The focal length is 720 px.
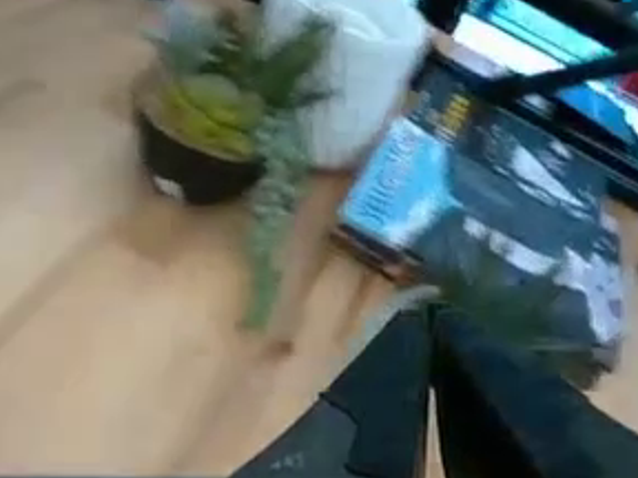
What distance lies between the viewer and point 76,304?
0.426 metres

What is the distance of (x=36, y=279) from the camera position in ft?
1.398

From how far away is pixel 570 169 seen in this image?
0.679 metres

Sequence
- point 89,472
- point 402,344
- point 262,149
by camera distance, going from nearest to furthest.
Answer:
point 402,344
point 89,472
point 262,149

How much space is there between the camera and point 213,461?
0.386m

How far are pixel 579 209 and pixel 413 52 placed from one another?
0.735ft

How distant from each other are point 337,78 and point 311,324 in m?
0.179

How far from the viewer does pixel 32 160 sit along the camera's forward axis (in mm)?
498

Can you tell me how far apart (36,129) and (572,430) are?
516 mm

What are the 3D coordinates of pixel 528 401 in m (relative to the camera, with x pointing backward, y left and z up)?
(-0.076, -0.023, -0.018)

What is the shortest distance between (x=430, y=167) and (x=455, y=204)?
46mm

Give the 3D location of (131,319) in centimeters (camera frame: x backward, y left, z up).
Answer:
(-43.4, 11.1, -4.8)

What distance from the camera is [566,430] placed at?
69 mm

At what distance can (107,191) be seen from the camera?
0.506 m

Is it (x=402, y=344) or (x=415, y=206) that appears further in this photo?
(x=415, y=206)

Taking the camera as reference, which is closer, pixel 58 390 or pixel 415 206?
pixel 58 390

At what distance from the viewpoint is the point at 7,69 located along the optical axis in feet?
1.831

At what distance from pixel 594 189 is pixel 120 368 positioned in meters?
0.475

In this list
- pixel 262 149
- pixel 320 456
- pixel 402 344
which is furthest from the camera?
pixel 262 149

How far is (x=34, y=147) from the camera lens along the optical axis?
0.509 metres

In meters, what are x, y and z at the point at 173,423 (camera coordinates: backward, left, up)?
(-0.393, 0.078, -0.100)
